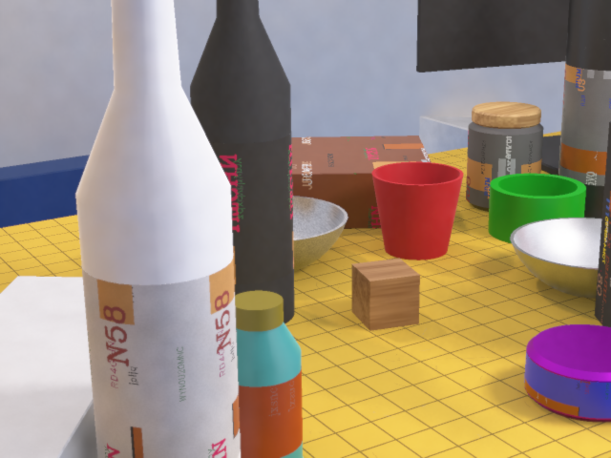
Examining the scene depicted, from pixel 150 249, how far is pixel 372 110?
8.847 ft

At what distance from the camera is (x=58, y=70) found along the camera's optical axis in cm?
333.3

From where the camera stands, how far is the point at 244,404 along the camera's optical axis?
1.944 feet

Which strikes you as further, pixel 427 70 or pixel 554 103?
pixel 554 103

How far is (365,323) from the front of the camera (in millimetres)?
823

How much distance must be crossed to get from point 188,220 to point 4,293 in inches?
11.33

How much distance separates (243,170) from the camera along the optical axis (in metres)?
0.774

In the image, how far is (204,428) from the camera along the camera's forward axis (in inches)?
20.77

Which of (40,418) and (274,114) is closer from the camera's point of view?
(40,418)

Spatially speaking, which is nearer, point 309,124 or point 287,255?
point 287,255

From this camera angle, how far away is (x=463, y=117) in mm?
3085

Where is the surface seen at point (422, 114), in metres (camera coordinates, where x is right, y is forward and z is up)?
(0.347, 3.119, 0.339)

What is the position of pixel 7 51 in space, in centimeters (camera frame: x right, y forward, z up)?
(-95.2, 335.2, 56.8)

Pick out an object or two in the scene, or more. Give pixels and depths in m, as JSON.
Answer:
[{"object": "bottle", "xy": [267, 379], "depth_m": 0.587}, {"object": "cup", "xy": [416, 207], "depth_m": 0.941}]

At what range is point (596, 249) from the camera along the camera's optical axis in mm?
942

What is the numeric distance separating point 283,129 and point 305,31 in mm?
2393

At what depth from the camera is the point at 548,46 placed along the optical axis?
4.106 feet

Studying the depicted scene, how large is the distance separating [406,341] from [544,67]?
7.712 ft
